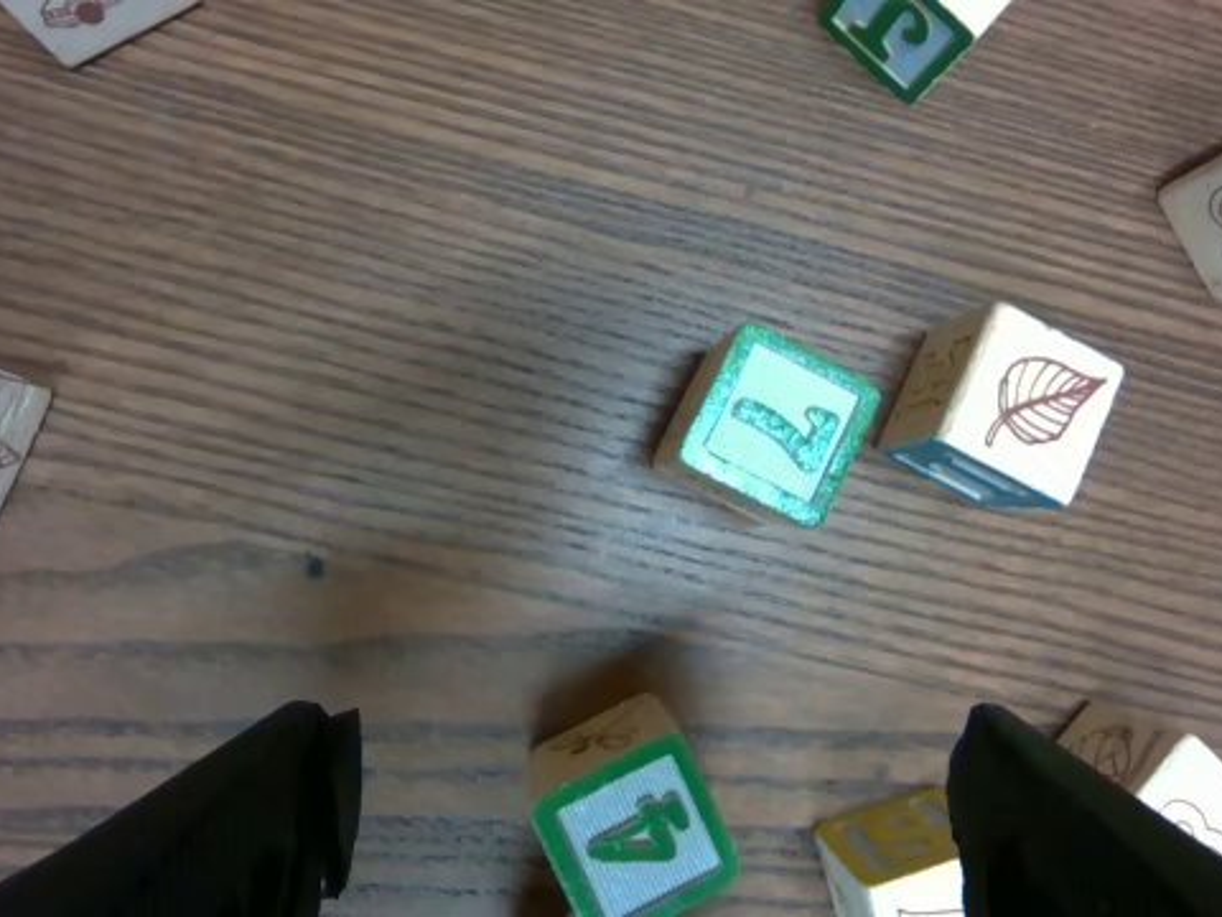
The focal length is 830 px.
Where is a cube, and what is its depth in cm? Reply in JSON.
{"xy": [1011, 385], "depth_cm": 15.7}
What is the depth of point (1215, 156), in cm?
19.9
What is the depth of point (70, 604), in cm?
16.5
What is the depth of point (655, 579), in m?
0.18
